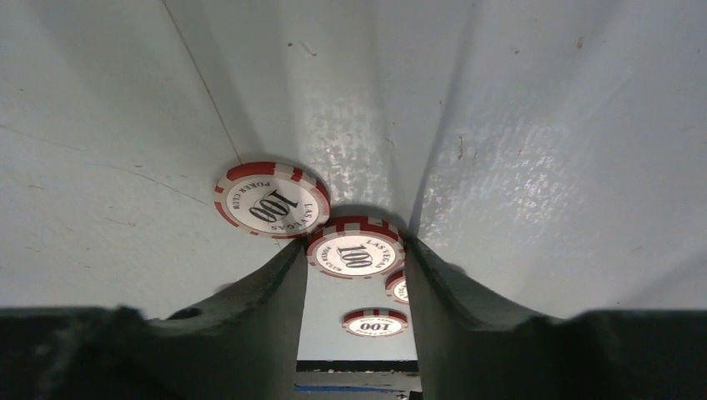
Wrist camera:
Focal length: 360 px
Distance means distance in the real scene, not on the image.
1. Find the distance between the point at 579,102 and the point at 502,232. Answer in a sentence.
Between the point at 579,102 and the point at 502,232, the distance is 6.2 centimetres.
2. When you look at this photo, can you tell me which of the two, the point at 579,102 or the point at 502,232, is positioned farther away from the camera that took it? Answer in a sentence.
Given the point at 579,102 and the point at 502,232, the farther one from the lens is the point at 502,232.
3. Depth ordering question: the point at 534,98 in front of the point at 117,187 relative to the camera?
yes
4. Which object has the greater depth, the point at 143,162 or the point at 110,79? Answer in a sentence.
Comparing the point at 143,162 with the point at 110,79, the object at greater depth is the point at 143,162.
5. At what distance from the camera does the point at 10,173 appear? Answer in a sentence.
The range from the camera to the point at 10,173 is 11.6 centimetres.
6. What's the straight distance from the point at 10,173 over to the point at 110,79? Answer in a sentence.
The direct distance between the point at 10,173 and the point at 110,79 works out to 6.2 centimetres.
